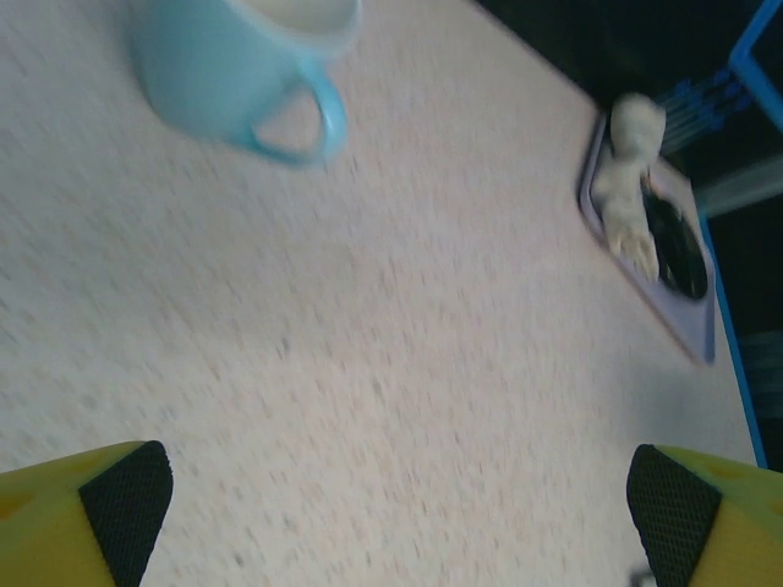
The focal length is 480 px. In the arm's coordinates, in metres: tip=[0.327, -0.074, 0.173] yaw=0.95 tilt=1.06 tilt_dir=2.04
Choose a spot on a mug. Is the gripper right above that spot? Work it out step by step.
Mug: at (222, 64)
Going straight down, the gripper lands at: (169, 481)
Error right in the picture ≈ -0.030 m (as if seen from straight overhead; perspective puts the point's pixel right of the landing spot)
Error up in the picture ≈ 0.162 m
Picture right, in the arm's axes = (cos(yaw), sin(yaw)) = (cos(0.95), sin(0.95)) = (0.582, 0.813)
Picture up, in the arm's axes = (-sin(yaw), cos(yaw)) = (-0.813, 0.582)
Move = error right × picture right + error up × picture up = -0.030 × (0.582, 0.813) + 0.162 × (-0.813, 0.582) = (-0.149, 0.070) m
New position = tip + move = (0.327, -0.074) + (-0.149, 0.070) = (0.178, -0.004) m
Distance to move = √((-0.149)² + 0.070²) = 0.165 m
Lined up (within 0.02 m)? 0.165 ≥ 0.02, so no
